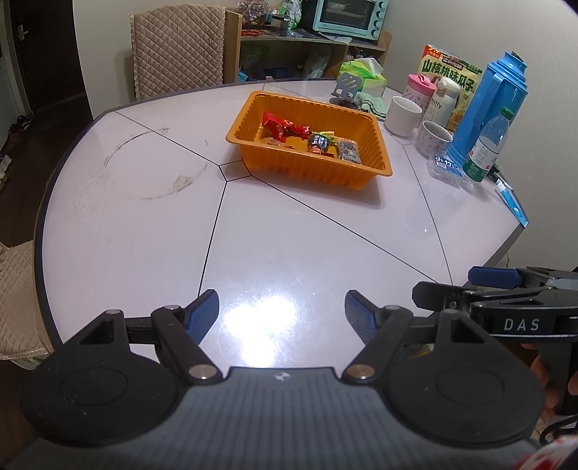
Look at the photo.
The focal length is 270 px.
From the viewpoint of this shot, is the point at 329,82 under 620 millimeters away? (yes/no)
no
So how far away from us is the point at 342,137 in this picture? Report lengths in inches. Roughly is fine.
That's 22 inches.
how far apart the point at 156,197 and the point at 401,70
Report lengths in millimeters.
About 1485 millimeters apart.
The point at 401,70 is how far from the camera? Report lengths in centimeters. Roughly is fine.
Around 124 centimeters.
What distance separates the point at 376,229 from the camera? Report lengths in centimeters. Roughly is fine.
Looks like 42 centimeters.
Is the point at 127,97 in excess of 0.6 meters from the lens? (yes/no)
yes
